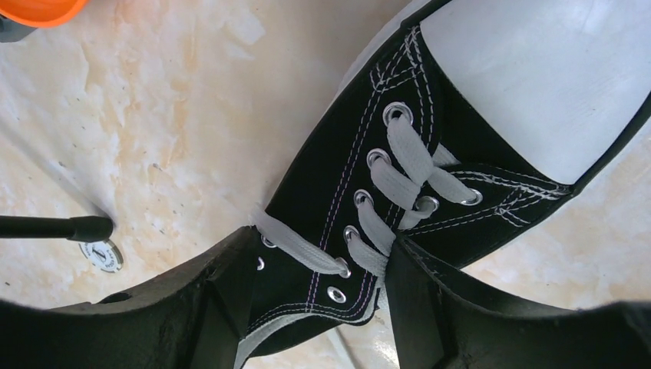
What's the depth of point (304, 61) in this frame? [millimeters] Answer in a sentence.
From the viewpoint of this photo, point (304, 61) is 143 millimetres away.
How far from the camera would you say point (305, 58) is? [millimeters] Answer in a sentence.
Relative to the camera, point (305, 58) sits at a depth of 142 millimetres.
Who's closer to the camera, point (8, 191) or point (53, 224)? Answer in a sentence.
Between point (8, 191) and point (53, 224), the one closer to the camera is point (53, 224).
